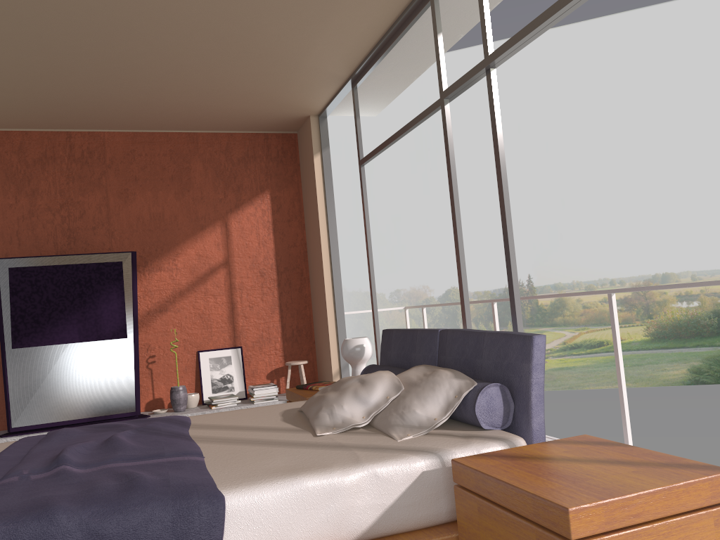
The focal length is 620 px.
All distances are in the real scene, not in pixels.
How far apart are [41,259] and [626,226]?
1946 cm

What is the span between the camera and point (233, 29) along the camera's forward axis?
4.44m

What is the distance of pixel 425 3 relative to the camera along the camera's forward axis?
4.17 meters

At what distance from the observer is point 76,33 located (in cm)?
428

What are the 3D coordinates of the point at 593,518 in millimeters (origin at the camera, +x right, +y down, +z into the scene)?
(585, 623, 1564)

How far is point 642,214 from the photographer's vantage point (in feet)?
68.5

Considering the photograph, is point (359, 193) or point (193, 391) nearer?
point (193, 391)

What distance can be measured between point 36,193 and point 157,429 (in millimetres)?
4025

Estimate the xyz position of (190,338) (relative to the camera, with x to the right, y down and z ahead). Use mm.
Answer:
(-1756, 712, 6474)

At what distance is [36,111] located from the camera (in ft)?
18.6

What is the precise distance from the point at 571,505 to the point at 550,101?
2235cm

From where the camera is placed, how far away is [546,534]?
64.4 inches

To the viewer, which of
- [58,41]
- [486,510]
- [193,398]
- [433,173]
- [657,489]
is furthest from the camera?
[433,173]

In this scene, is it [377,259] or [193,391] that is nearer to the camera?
[193,391]

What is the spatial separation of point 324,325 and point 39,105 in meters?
3.35

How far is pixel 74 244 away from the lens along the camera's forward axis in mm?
6188

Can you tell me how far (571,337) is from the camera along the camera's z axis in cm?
2155

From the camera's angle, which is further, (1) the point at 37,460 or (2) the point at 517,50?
(2) the point at 517,50

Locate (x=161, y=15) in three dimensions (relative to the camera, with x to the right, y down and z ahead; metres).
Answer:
(-1.32, -1.69, 4.14)

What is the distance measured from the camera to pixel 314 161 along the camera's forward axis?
648cm

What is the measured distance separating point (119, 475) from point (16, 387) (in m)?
4.03

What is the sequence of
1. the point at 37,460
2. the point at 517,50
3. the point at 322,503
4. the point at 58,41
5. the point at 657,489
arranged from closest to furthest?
1. the point at 657,489
2. the point at 322,503
3. the point at 37,460
4. the point at 517,50
5. the point at 58,41

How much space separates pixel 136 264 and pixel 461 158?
1848 cm
